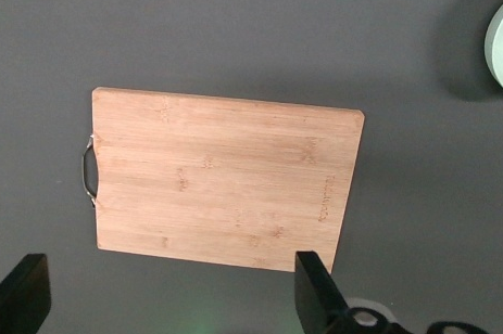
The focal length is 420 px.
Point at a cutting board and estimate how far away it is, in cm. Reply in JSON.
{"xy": [210, 180], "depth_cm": 54.5}
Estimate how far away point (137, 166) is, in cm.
54.9
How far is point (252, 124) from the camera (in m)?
0.51
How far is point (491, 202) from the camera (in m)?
0.53
